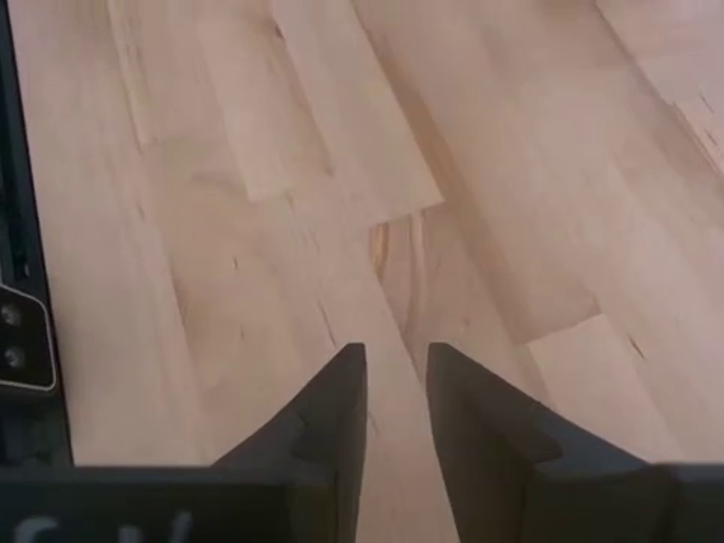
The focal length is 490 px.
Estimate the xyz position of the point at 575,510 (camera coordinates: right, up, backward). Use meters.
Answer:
(0.022, -0.025, -0.051)

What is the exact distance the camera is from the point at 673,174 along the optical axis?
253 millimetres

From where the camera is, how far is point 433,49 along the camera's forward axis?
0.926 feet

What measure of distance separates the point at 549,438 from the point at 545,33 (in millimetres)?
287

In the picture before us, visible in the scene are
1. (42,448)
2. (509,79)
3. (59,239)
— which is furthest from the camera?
(509,79)

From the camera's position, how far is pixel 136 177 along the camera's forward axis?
254 mm

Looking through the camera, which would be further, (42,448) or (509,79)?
(509,79)

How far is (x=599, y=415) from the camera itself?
21.1 cm

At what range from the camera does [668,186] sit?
251 millimetres

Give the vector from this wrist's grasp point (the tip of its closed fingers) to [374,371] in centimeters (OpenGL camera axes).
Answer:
(-0.3, -2.5, -10.9)

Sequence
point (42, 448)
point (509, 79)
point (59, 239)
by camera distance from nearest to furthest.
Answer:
point (42, 448)
point (59, 239)
point (509, 79)

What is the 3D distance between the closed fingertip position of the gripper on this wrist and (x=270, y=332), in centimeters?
12.6

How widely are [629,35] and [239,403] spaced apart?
297 millimetres

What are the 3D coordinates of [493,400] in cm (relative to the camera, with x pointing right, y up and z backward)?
(2.1, -2.0, -7.6)

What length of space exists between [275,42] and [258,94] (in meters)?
0.04

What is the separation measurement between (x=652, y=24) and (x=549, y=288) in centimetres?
18.4

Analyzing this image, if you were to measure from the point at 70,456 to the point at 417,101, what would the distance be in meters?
0.24

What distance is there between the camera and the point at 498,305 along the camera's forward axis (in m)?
0.23

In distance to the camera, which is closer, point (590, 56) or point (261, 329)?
point (261, 329)

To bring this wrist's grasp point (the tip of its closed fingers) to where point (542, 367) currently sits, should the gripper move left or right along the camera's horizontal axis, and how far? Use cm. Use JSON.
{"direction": "right", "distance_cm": 7.1}

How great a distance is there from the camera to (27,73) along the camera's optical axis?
279 mm

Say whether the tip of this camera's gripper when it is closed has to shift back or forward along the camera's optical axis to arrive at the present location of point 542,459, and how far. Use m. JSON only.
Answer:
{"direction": "back", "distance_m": 0.050}

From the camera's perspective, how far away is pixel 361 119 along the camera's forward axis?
265mm

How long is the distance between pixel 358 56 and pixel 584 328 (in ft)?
0.63

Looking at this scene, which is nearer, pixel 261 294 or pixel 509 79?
pixel 261 294

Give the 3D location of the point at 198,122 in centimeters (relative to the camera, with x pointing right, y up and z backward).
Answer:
(-9.0, 8.1, -26.6)

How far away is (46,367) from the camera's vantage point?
0.657 feet
